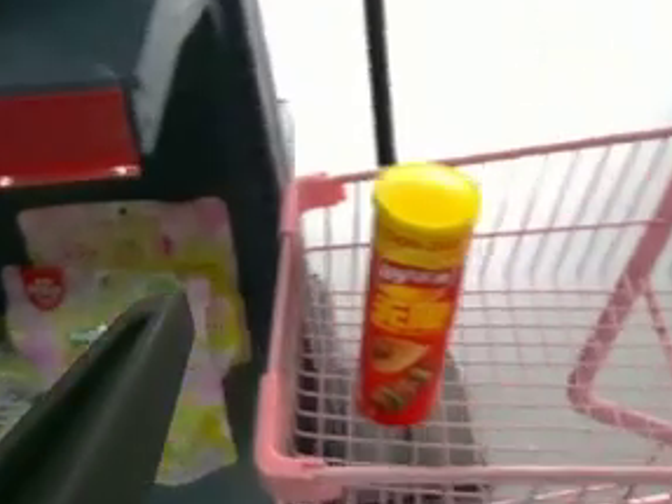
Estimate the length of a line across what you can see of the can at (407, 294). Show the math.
Real size ≈ 6.1 cm
Edge pixels: (368, 291), (457, 298)
Size in pixels = √((457 - 368)² + (298 - 291)²) = 89 px
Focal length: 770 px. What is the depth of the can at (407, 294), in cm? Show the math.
Depth = focal length · real size / size in pixels = 770 · 6.1 / 89 = 52.8 cm
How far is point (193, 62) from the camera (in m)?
0.60
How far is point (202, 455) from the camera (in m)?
0.68
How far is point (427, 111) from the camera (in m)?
2.21
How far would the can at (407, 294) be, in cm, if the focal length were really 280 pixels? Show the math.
Depth = focal length · real size / size in pixels = 280 · 6.1 / 89 = 19.2 cm
